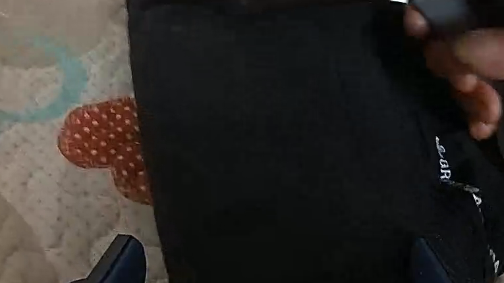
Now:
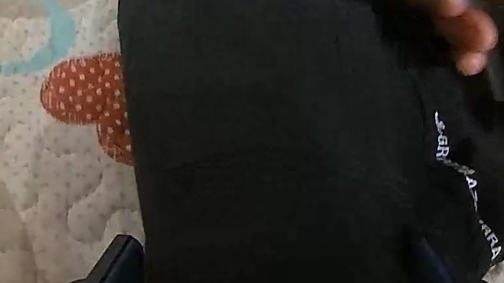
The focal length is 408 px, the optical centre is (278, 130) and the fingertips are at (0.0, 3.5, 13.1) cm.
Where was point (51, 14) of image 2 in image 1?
[61, 62]
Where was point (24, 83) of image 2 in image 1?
[42, 131]
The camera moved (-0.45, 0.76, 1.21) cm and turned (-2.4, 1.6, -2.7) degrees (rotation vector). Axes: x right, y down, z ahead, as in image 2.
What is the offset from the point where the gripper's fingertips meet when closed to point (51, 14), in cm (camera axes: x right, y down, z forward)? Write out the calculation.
Same point in image 1: (61, 62)
Lens distortion: too large to triangulate
Estimated depth ~ 15.8 cm
Right of the camera ~ -10.2 cm
Down from the camera ~ -5.2 cm
Offset = (right, down, depth) - fingertips = (-10.2, -5.2, 15.8) - (0.0, 3.5, 13.1) = (-10.2, -8.7, 2.7) cm
Between the fingers? no
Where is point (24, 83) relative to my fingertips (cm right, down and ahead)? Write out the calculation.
Same point in image 1: (42, 131)
Lens distortion: too large to triangulate
Estimated depth ~ 13.5 cm
Right of the camera ~ -9.8 cm
Down from the camera ~ -1.8 cm
Offset = (right, down, depth) - fingertips = (-9.8, -1.8, 13.5) - (0.0, 3.5, 13.1) = (-9.8, -5.3, 0.4) cm
Between the fingers? no
